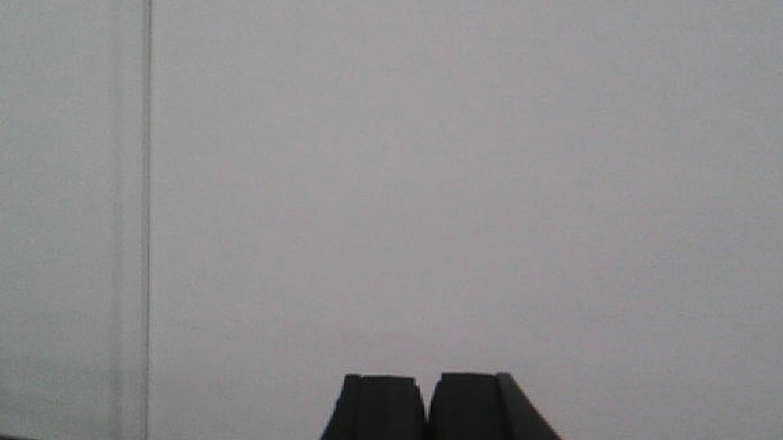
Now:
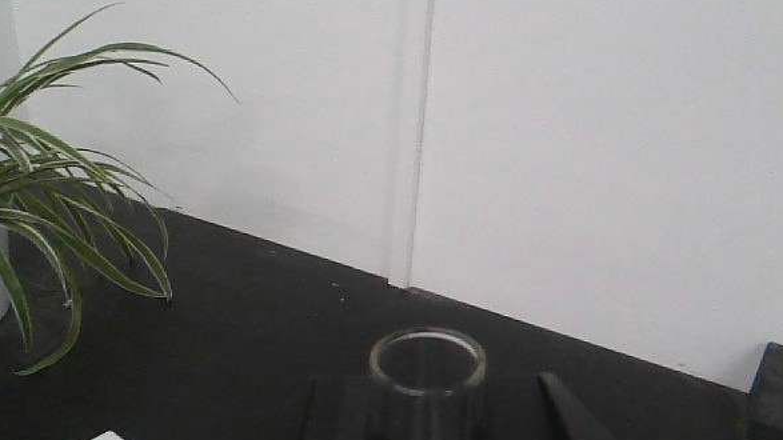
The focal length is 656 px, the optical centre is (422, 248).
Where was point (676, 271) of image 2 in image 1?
hidden
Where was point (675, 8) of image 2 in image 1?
[372, 173]
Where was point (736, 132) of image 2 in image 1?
[438, 276]
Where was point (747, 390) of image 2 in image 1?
out of view
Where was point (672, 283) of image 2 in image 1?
hidden
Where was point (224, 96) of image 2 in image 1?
out of view
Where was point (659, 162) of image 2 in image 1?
[379, 306]
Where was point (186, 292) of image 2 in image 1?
out of view
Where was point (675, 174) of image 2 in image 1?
[394, 316]
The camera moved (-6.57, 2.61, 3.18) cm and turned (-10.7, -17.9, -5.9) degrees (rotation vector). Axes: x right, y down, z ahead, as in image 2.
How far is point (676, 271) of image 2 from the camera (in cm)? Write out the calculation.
Same point in image 1: hidden, so can't triangulate
Estimated depth ≈ 72.7 cm
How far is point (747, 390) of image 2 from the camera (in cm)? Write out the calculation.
Same point in image 1: out of view, so can't triangulate
Estimated depth ≈ 73.5 cm
